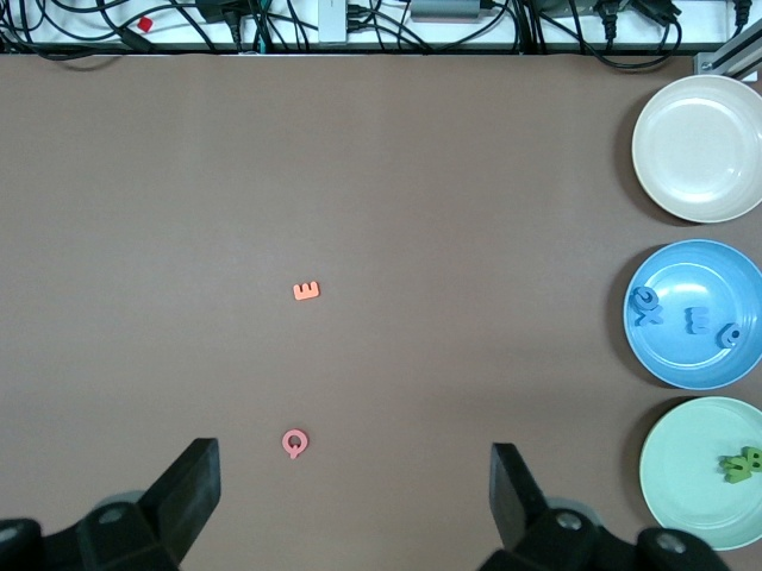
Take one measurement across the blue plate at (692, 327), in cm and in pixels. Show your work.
Physical size ≈ 19.6 cm
Edges: (692, 240), (692, 388)
Size in the image = 388 - 240 = 148 px
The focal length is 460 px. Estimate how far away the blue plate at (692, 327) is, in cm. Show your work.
Depth = focal length * physical size / size in the image = 460 * 19.6 / 148 = 60.9 cm
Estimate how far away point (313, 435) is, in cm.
62.2
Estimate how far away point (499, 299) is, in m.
0.627
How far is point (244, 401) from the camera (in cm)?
62.4
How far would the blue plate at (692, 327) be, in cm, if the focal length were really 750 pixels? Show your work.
Depth = focal length * physical size / size in the image = 750 * 19.6 / 148 = 99.3 cm
